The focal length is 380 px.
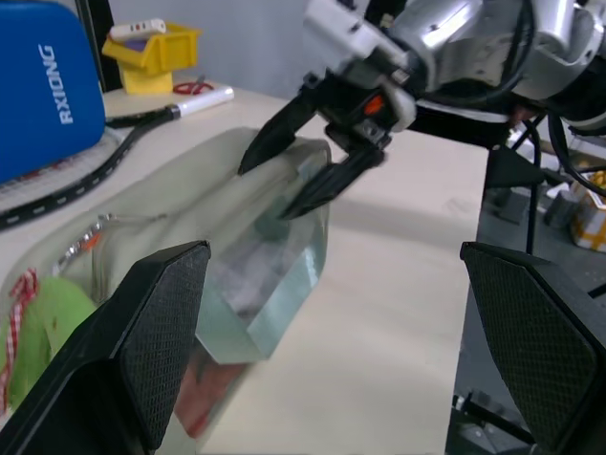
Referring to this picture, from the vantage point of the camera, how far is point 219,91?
0.775m

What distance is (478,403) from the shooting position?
89.9cm

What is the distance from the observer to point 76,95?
0.492 m

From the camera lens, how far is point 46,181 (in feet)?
1.518

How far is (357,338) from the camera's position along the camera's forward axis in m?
0.331

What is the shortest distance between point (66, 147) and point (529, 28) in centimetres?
52.7

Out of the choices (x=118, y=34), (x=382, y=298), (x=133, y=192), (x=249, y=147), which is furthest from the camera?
(x=118, y=34)

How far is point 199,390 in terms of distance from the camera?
0.768 feet

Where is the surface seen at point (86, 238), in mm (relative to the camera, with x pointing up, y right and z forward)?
(-5, -102, 175)

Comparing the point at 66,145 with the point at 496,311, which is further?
the point at 66,145

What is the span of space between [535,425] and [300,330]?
0.274m

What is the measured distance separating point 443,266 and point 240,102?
1.873 feet

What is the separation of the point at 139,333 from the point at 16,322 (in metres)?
0.131

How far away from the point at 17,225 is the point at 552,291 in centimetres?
48.5

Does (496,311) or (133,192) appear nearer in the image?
(496,311)

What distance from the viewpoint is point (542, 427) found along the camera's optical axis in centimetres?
6.6

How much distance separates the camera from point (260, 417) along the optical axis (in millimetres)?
266

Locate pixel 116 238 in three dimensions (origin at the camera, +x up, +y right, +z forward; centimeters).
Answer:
(-0.5, -8.9, 17.8)

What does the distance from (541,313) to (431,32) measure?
23.1 centimetres

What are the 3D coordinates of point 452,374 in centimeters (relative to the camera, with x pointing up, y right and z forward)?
(-12.3, 12.5, 31.1)

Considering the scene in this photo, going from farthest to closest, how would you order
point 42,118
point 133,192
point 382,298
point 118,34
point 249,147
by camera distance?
1. point 118,34
2. point 42,118
3. point 382,298
4. point 249,147
5. point 133,192

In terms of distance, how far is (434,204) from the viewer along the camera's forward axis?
54.1 centimetres
